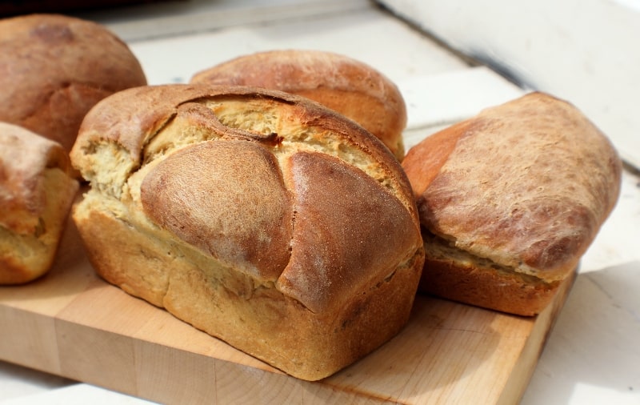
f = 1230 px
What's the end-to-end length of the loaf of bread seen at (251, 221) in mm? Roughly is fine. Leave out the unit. 220
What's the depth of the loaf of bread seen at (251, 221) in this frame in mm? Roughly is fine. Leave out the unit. 692
